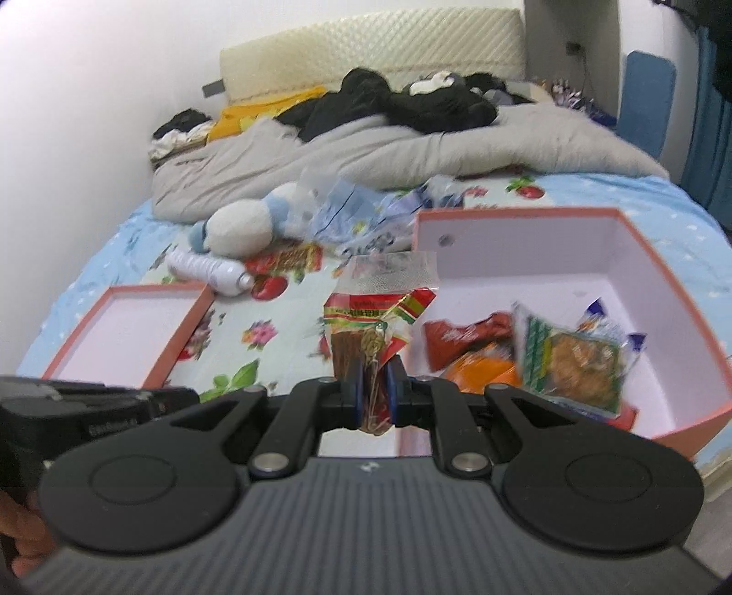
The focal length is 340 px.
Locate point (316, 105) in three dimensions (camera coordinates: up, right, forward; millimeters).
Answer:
(621, -196, 1057)

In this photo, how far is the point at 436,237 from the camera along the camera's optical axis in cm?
46.5

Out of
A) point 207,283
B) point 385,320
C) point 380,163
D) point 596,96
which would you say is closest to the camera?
point 385,320

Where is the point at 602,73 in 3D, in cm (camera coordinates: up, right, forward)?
(118.6, 130.2, 131.1)

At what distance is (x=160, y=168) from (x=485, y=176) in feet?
3.952

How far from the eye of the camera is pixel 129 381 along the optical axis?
16.35 inches

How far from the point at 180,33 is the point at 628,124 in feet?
8.935

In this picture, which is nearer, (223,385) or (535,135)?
(223,385)

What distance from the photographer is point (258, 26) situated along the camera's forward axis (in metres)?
1.520

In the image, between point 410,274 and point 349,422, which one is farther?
point 410,274

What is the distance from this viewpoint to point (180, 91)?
1.754 metres

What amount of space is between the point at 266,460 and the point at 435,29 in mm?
2069

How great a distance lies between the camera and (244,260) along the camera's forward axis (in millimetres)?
609

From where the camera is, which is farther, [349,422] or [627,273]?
[627,273]

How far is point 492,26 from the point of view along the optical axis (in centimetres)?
142.8

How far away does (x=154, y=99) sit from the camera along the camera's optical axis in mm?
1580

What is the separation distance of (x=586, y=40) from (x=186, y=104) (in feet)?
8.492

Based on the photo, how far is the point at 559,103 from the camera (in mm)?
1567

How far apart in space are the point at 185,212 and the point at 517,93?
4.674 ft

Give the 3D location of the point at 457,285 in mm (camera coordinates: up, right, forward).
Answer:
(-4, 125, 492)

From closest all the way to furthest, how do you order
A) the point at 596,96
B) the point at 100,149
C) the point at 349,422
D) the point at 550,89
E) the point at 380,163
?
the point at 349,422, the point at 380,163, the point at 100,149, the point at 596,96, the point at 550,89

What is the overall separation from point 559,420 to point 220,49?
2364 mm

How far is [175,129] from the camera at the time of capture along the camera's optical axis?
164.1cm
